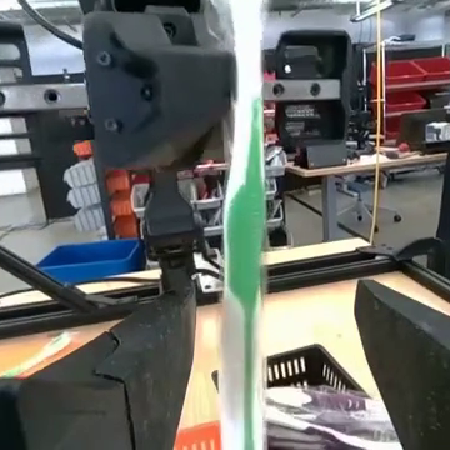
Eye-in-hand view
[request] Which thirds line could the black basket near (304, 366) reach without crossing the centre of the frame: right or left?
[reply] right
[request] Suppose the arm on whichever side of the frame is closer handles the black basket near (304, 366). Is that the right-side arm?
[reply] yes
